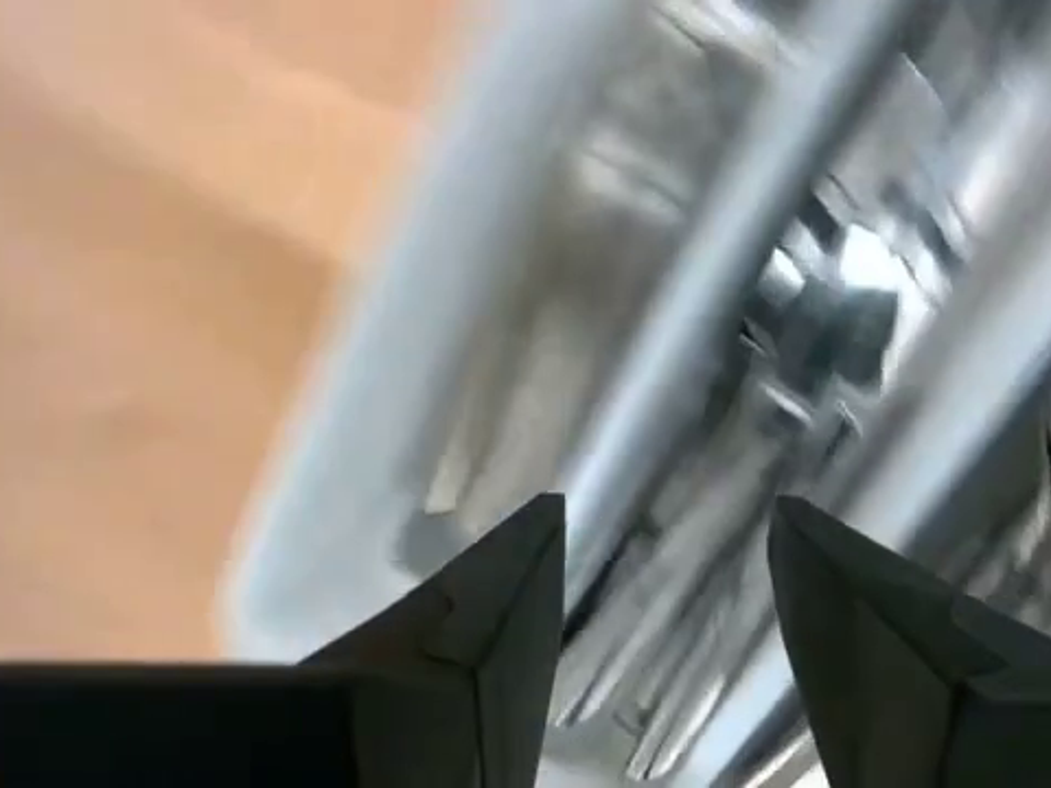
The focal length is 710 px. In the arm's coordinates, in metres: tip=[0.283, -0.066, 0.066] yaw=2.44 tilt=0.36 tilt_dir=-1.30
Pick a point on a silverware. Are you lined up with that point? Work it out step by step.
Silverware: pixel (841, 285)
Where the gripper would land: (721, 444)
Gap right in the image ≈ 0.024 m
Gap up in the image ≈ 0.036 m
Image right, in the arm's axes = (cos(yaw), sin(yaw)) = (cos(2.44), sin(2.44)) = (-0.764, 0.645)
Image up, in the arm's axes = (-sin(yaw), cos(yaw)) = (-0.645, -0.764)
Move = gap right × image right + gap up × image up = 0.024 × (-0.764, 0.645) + 0.036 × (-0.645, -0.764) = (-0.042, -0.012) m
Goal = tip + move = (0.283, -0.066) + (-0.042, -0.012) = (0.241, -0.078) m
Distance to move = √((-0.042)² + (-0.012)²) = 0.044 m
Lined up (within 0.02 m)? 0.044 ≥ 0.02, so no
